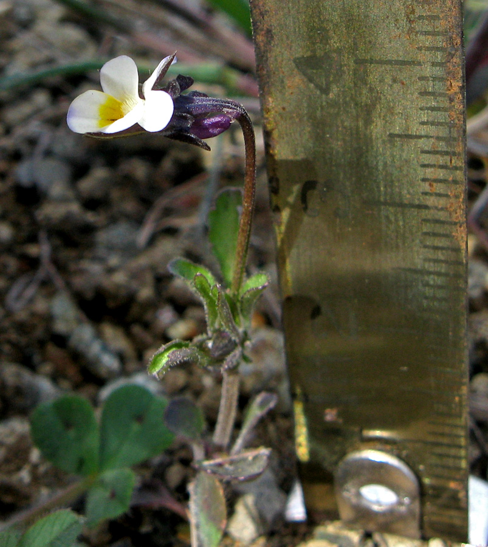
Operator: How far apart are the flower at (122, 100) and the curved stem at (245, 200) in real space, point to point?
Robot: They're about 1.1 cm apart.
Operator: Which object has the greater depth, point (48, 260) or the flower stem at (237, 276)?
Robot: Point (48, 260) is deeper.
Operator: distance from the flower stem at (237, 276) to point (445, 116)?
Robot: Around 1.9 cm, point to point.
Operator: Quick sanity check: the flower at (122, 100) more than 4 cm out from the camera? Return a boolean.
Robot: True
